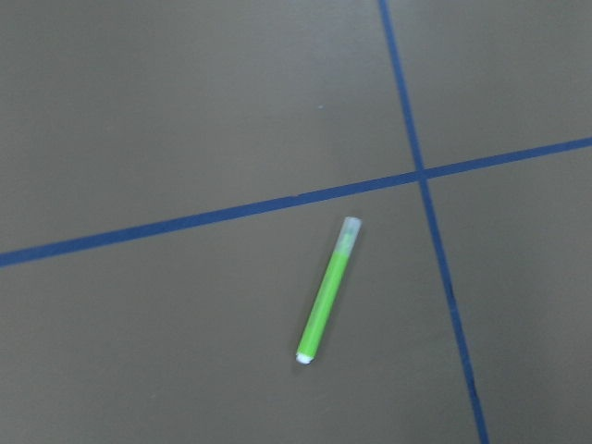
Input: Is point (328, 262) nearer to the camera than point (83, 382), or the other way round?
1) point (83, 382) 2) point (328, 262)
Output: 1)
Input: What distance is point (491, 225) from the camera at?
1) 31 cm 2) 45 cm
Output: 2)
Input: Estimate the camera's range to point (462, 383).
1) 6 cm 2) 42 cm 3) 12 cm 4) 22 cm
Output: 2)
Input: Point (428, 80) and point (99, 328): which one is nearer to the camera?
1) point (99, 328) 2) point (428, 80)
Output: 1)
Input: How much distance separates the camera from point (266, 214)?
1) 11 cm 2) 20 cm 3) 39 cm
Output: 3)
